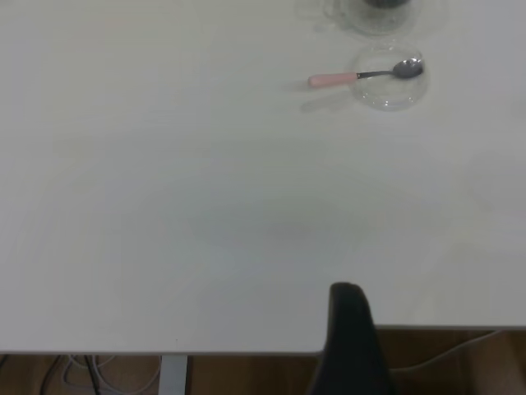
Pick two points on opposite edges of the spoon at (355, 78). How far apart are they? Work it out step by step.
True size ≈ 12.9 cm
Endpoints: (310, 86), (423, 66)
Size in pixels = √((423 − 310)² + (86 − 66)²) = 115 px
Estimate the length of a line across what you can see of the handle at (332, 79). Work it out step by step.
True size ≈ 5.5 cm
Endpoints: (308, 82), (356, 78)
Size in pixels = √((356 − 308)² + (82 − 78)²) = 48 px
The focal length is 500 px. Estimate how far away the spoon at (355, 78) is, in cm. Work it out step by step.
Depth = focal length × true size / size in pixels = 500 × 12.9 / 115 = 56.1 cm
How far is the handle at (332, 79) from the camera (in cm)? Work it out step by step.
Depth = focal length × true size / size in pixels = 500 × 5.5 / 48 = 57.3 cm
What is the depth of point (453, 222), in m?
0.493
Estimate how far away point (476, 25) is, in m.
0.598
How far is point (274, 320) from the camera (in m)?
0.456
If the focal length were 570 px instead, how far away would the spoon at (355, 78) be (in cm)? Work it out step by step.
Depth = focal length × true size / size in pixels = 570 × 12.9 / 115 = 63.9 cm
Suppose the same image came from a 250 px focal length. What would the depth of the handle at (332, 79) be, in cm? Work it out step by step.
Depth = focal length × true size / size in pixels = 250 × 5.5 / 48 = 28.6 cm
